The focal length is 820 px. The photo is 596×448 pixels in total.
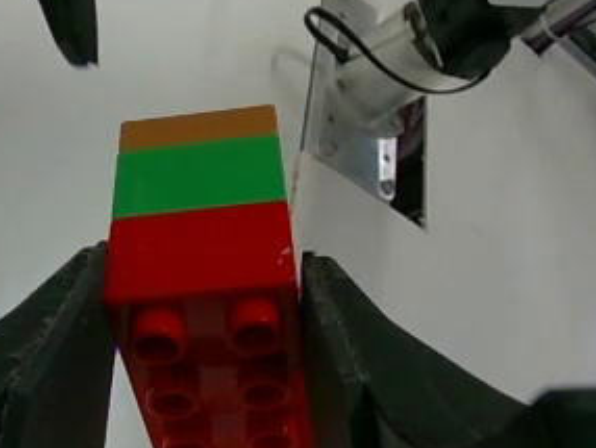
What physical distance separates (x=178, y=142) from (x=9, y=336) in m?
0.07

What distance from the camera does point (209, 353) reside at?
0.456 ft

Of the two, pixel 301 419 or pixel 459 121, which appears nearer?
pixel 301 419

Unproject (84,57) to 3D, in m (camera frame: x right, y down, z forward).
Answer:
(-0.047, -0.037, 0.177)

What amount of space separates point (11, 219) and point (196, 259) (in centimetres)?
30.7

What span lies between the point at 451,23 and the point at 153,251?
45.5 cm

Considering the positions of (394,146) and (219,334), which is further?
(394,146)

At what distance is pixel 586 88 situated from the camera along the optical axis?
100.6 cm

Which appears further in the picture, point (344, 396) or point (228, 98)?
point (228, 98)

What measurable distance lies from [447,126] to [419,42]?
164mm

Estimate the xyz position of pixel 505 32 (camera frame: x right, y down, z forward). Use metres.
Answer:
(0.139, -0.129, 0.551)

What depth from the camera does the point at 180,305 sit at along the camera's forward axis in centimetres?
13.1

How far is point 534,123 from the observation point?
2.838 feet

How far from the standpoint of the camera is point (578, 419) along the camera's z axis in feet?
0.12

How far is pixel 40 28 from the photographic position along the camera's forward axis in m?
0.47

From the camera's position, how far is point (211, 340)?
0.14 metres

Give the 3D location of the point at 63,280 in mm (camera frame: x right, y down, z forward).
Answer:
(-37, 9, 128)

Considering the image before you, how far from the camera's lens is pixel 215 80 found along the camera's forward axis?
0.56 metres

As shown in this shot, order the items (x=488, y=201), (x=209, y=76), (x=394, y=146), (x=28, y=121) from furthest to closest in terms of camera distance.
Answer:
(x=488, y=201), (x=394, y=146), (x=209, y=76), (x=28, y=121)

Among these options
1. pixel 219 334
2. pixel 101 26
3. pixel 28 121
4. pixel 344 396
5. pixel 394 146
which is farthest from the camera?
pixel 394 146

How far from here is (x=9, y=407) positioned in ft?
0.26

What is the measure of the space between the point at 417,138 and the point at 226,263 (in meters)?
0.58

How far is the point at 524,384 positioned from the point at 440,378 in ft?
1.98
